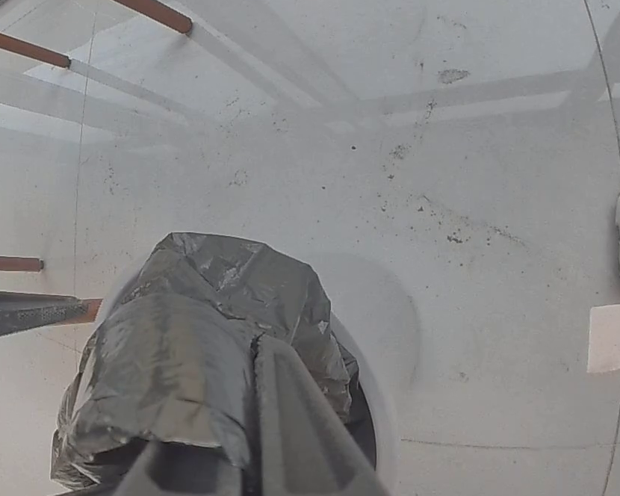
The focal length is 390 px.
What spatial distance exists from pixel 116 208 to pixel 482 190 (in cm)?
54.1

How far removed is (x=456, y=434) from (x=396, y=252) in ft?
0.691

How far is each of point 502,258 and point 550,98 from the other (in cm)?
16.6

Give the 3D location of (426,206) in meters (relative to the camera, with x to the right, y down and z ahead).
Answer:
(0.124, -0.040, 0.404)

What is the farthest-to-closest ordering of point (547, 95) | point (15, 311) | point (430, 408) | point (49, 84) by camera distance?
1. point (49, 84)
2. point (430, 408)
3. point (547, 95)
4. point (15, 311)

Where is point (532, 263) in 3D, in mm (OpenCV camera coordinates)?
(221, 24, 368)

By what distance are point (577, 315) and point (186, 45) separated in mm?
615

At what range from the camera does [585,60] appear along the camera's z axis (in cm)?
32.2

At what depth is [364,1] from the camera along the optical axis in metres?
0.405

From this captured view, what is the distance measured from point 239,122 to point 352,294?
0.862 feet

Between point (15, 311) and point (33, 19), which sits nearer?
point (15, 311)

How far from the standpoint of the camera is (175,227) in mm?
542

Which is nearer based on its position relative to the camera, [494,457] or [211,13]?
[494,457]

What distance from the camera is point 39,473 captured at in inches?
29.91

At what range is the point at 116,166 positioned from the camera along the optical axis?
58.8 cm

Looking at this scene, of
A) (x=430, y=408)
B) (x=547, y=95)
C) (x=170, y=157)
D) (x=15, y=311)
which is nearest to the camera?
(x=15, y=311)

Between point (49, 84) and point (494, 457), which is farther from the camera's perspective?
point (49, 84)

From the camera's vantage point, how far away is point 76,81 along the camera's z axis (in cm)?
63.3

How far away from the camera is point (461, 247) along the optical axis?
39.5 centimetres

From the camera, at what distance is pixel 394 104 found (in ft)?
1.334

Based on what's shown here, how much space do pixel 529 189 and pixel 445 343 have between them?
177 millimetres

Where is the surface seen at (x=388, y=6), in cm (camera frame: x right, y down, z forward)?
(10.1, -27.8, 39.5)

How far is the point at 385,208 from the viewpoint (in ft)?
1.385
